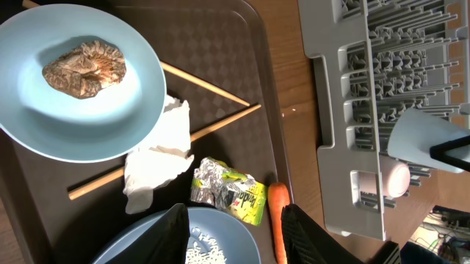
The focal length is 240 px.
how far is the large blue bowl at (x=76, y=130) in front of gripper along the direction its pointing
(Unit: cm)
11.7cm
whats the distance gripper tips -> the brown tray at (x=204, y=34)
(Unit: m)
0.250m
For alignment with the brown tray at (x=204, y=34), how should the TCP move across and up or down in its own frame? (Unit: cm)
left: 3.9cm and up: 5.3cm
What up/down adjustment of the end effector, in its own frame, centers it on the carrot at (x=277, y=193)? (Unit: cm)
down: 14.9cm
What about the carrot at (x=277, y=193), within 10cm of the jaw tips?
no
